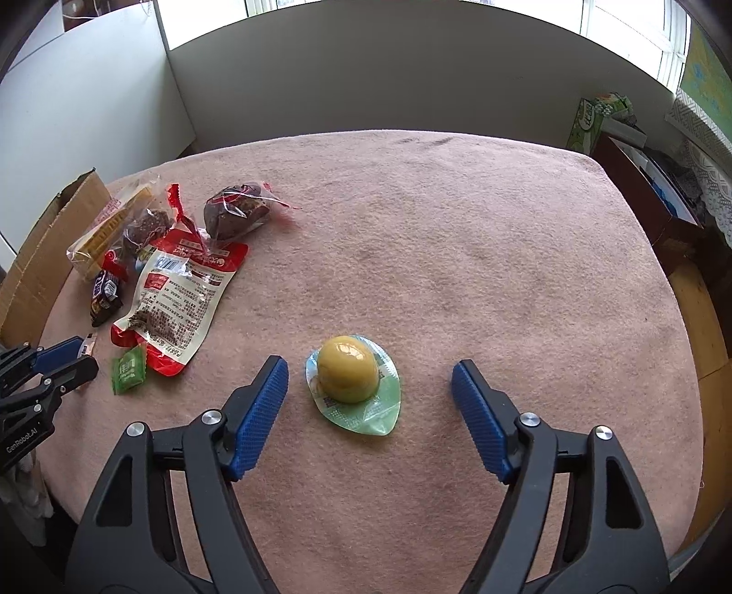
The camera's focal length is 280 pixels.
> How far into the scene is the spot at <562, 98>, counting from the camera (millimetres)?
The depth is 476 mm.
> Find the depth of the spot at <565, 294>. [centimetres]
Depth: 14.1 cm.
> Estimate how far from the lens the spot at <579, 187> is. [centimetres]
I'd estimate 20.1 cm.
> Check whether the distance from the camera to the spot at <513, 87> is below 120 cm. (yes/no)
Yes
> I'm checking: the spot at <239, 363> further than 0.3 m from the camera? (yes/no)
No
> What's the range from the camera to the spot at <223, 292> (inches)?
Looks like 6.3 in.
